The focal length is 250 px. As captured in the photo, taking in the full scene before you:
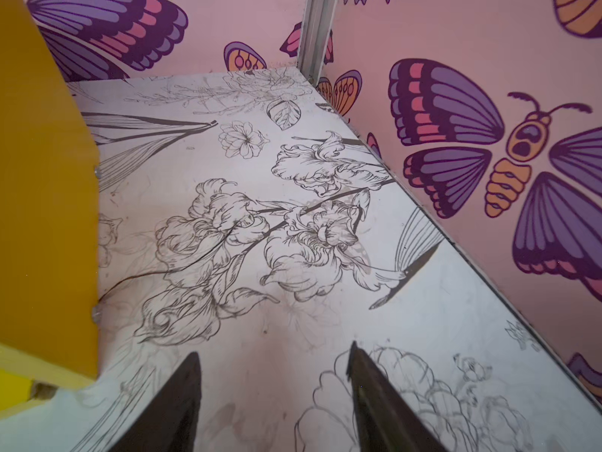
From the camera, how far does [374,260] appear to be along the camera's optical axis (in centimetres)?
22.0

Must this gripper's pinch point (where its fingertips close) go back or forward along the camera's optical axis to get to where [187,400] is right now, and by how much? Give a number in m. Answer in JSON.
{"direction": "back", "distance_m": 0.019}

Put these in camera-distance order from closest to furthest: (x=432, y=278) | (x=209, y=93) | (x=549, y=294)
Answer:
(x=432, y=278), (x=549, y=294), (x=209, y=93)

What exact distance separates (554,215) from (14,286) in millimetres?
342

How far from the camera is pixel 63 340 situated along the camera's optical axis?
0.366 ft

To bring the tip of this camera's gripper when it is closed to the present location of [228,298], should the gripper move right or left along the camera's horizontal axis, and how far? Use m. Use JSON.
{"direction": "left", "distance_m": 0.041}

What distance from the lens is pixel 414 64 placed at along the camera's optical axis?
300 millimetres

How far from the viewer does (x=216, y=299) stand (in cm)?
17.5

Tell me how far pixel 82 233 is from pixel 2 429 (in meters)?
0.10

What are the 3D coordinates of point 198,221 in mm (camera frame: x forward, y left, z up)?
(208, 88, 4)

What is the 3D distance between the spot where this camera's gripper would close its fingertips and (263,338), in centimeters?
7.6

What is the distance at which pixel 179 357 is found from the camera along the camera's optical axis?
0.492ft

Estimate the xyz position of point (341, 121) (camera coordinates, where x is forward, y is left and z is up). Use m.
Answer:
(0.337, -0.051, 0.128)

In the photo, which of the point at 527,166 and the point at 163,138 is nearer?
the point at 527,166

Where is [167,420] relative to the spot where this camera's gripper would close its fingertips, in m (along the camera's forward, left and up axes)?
(-0.031, 0.023, 0.001)

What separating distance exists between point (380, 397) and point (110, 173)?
262 mm

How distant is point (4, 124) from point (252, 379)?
174 millimetres

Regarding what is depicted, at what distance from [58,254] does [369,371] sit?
0.16m

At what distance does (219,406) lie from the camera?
0.14 m

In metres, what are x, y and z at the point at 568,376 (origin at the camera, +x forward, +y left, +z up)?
(0.197, -0.181, -0.096)

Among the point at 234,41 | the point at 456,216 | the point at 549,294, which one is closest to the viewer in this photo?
the point at 549,294

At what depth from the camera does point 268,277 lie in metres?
0.19

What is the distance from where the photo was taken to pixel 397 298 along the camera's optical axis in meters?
0.20

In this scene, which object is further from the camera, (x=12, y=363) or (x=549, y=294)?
(x=549, y=294)

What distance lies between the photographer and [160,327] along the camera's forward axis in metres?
0.16

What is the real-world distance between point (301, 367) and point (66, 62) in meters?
0.44

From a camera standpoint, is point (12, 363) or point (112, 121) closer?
point (12, 363)
